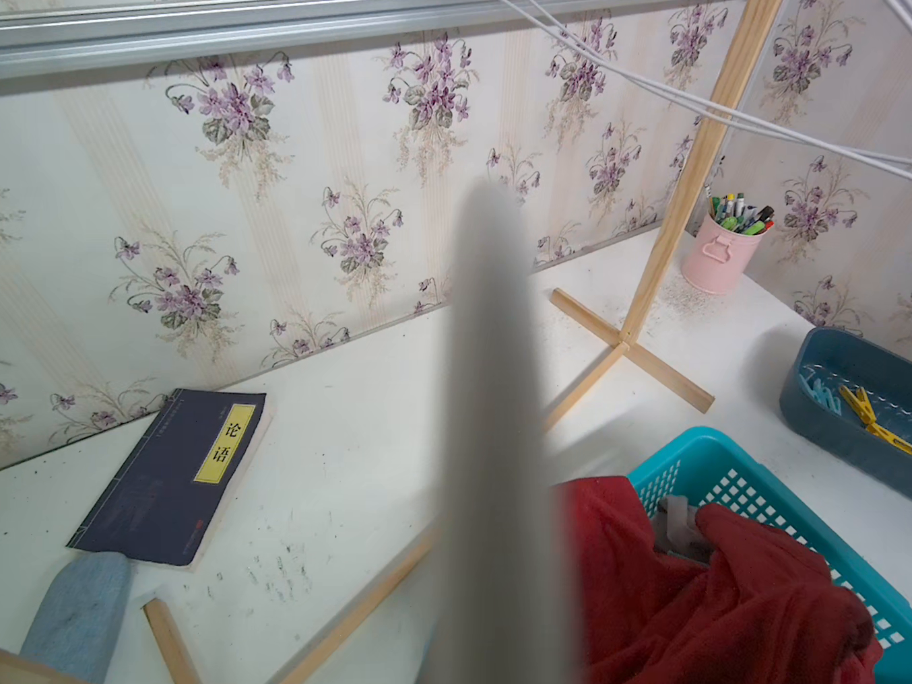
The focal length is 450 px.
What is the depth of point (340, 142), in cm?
50.1
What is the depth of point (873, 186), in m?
0.68
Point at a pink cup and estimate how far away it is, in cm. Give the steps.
Pixel: (717, 260)
Edges: (696, 238), (745, 268)
Size in the image = √((745 - 696)² + (268 - 238)²) = 57 px
Physical size ≈ 8.8 cm
Depth = focal length · physical size / size in the image = 450 · 8.8 / 57 = 69.5 cm
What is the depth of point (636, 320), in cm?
62.4
